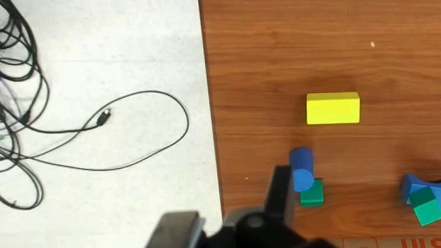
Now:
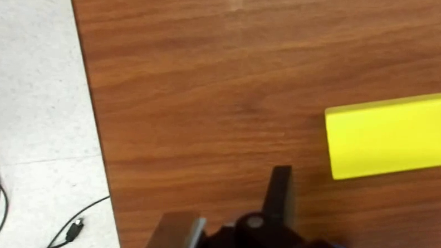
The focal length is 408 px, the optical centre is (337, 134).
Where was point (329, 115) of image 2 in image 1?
[308, 100]
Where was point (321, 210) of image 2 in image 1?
[301, 134]
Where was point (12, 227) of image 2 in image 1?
[53, 110]
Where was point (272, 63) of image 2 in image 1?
[286, 73]
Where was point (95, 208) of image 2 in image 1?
[120, 102]
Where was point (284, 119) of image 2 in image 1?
[289, 96]
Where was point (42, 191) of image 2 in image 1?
[77, 85]
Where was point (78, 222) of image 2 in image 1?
[107, 112]
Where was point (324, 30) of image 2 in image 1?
[309, 62]
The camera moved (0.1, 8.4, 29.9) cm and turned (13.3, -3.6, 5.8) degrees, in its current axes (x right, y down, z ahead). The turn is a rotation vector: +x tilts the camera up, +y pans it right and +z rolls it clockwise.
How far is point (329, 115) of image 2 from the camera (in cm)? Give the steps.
Same point in image 1: (308, 100)
Lens distortion: small
Without the rotation = (308, 100) rotated by (-13.3, 3.6, -5.8) degrees = (335, 197)
Parallax in y = 197 - 115 = 82 px
Pixels from centre = 197 - 134 = 63 px
Depth = (focal length * move down - pixels from centre * move ahead) / parallax = (408 * 8.4 - 63 * 29.9) / 82 = (3427.2 - 1883.7) / 82 = 1543.5 / 82 = 18.8 cm
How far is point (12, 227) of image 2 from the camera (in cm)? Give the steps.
Same point in image 1: (53, 110)
Lens distortion: small
Without the rotation = (53, 110) rotated by (-13.3, 3.6, -5.8) degrees = (88, 232)
Parallax in x = 88 - 12 = 76 px
Pixels from centre = 88 - 337 = -249 px
Depth = (focal length * move right - pixels from centre * move ahead) / parallax = (408 * 0.1 - (-249) * 29.9) / 76 = (40.8 - (-7445.1)) / 76 = 7485.9 / 76 = 98.5 cm
